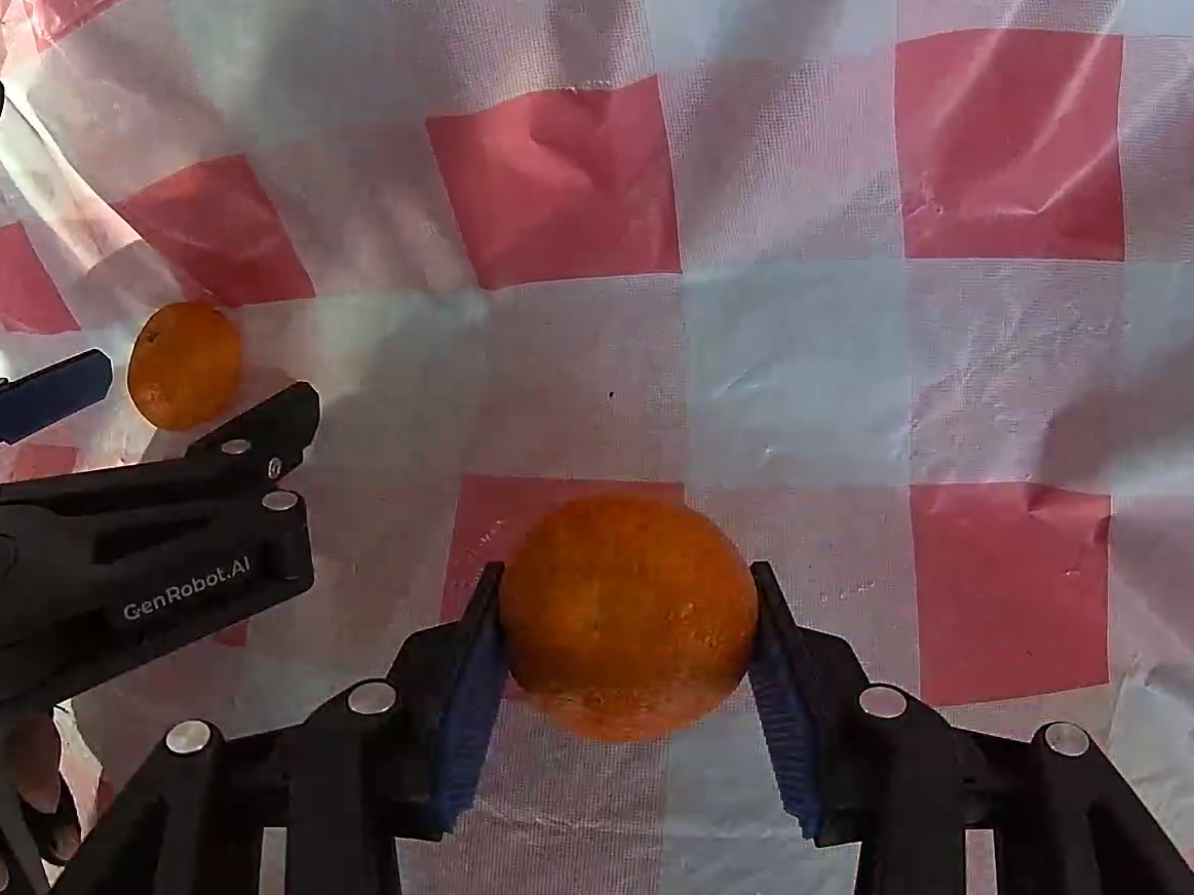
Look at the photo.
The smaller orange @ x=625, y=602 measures 41 mm across.
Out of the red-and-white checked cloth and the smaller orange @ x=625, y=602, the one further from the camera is the red-and-white checked cloth.
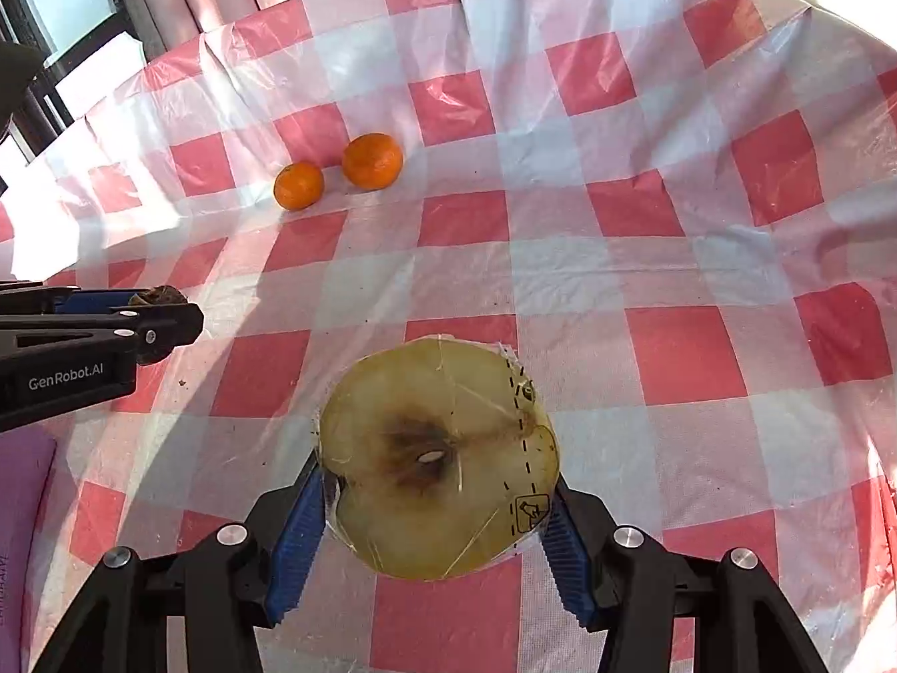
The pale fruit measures 56 mm across.
